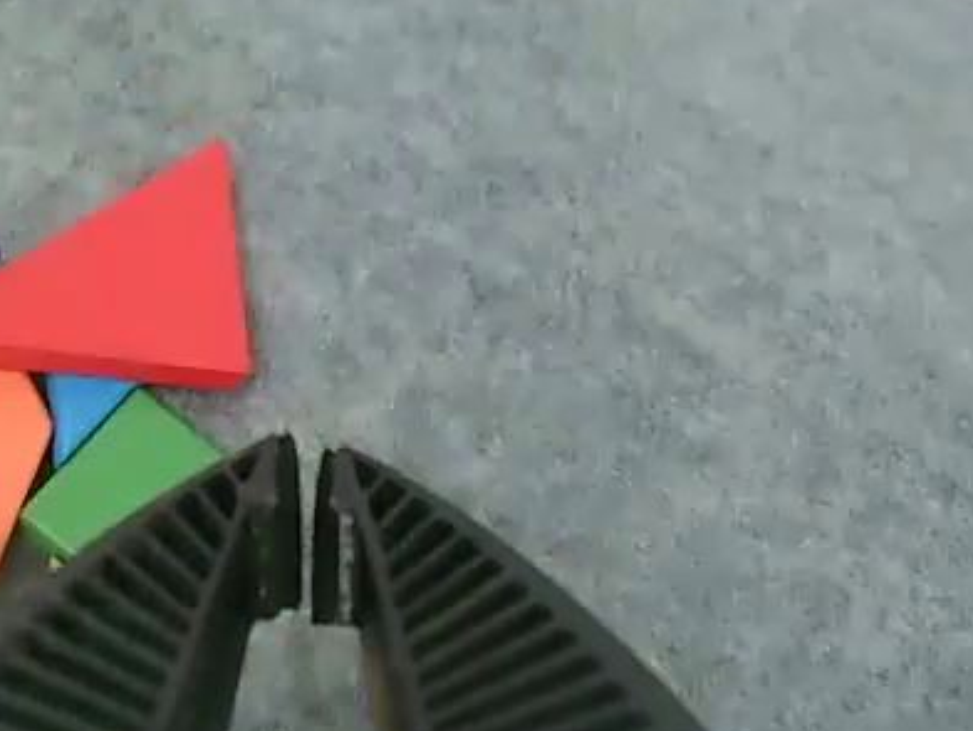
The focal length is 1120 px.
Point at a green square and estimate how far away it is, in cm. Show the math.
Position in the image: (142, 449)
Edge pixels: (53, 555), (181, 420)
Span in pixels = sqrt((181 - 53)**2 + (555 - 420)**2) = 186 px
Real span ~ 3.6 cm
Distance from the camera = focal length * real span / span in pixels = 1120 * 3.6 / 186 = 21.7 cm
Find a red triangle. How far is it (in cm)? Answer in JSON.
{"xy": [132, 293], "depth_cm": 23.8}
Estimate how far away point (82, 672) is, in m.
0.089
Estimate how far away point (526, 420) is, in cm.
26.4
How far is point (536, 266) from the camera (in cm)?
28.5
